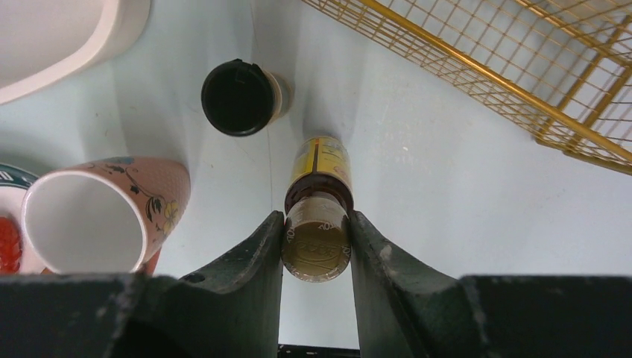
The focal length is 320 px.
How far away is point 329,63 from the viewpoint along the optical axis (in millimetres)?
266

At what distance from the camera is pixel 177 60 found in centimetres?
27.2

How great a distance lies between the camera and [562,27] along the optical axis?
245 mm

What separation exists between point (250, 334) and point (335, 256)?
2.40 inches

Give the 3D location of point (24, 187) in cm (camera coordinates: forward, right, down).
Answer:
(29.8, -27.6, 0.7)

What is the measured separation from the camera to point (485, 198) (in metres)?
0.290

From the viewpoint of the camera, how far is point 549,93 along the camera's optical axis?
0.864 feet

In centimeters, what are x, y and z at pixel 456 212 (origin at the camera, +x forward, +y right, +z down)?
(29.5, 12.7, 2.9)

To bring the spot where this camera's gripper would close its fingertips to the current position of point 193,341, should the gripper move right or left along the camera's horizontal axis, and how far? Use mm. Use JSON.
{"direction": "left", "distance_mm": 19}

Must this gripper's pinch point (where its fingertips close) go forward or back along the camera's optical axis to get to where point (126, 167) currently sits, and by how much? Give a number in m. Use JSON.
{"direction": "forward", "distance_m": 0.069}

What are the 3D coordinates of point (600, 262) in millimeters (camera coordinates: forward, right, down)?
(301, 267, 77)

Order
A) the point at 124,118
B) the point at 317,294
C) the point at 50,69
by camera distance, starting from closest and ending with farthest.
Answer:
1. the point at 50,69
2. the point at 124,118
3. the point at 317,294

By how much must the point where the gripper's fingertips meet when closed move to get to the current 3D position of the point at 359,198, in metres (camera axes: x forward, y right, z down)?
(0.147, 0.038, 0.000)

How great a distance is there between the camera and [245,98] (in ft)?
0.574

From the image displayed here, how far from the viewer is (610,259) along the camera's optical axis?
0.984 ft

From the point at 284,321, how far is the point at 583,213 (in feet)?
1.005

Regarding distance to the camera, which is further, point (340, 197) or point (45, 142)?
point (45, 142)

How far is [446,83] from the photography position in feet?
0.874

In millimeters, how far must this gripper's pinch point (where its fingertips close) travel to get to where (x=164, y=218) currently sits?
133

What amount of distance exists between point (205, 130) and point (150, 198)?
93mm

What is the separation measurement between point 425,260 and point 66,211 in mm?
300

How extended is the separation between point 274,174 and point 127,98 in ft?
0.480

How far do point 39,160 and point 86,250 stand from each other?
141 mm

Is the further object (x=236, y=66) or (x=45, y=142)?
(x=45, y=142)

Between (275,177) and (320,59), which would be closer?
(320,59)

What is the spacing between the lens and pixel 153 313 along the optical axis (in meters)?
0.037

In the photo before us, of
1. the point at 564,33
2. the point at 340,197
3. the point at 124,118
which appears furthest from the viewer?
the point at 124,118
